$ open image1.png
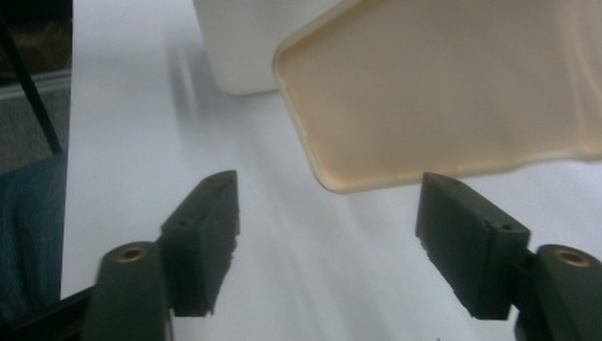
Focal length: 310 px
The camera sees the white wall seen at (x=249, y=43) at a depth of 216 millimetres.
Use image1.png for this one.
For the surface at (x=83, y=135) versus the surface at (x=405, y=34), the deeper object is the surface at (x=83, y=135).
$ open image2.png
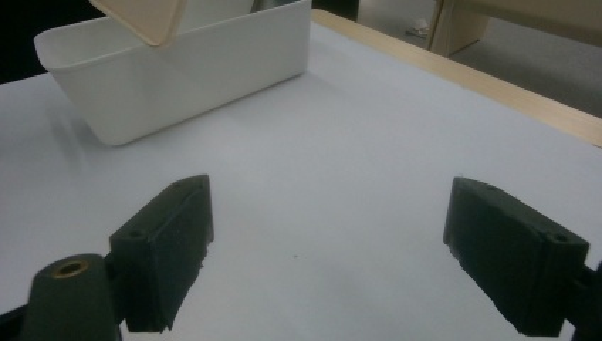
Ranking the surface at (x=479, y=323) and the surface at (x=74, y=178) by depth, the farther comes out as the surface at (x=74, y=178).
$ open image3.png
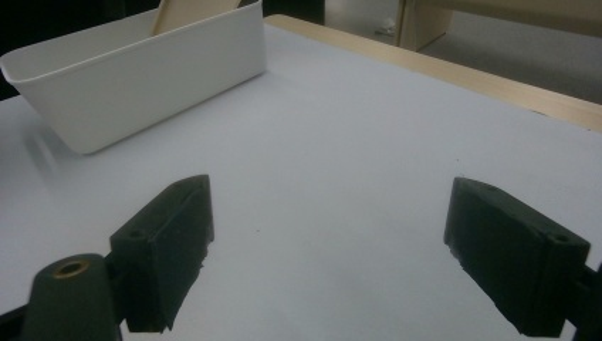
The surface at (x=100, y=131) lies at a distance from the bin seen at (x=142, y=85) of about 66 millimetres.
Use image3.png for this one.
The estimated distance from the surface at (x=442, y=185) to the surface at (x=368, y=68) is 222 millimetres.
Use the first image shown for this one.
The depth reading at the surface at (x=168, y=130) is 237 millimetres.
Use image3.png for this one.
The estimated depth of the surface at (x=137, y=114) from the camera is 341 millimetres.
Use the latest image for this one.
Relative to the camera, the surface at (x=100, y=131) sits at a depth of 325 millimetres.
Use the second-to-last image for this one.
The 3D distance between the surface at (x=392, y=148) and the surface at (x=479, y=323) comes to 166 millimetres.
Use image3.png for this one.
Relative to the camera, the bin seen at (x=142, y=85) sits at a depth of 330 millimetres.
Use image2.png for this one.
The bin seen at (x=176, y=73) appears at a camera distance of 304 millimetres.
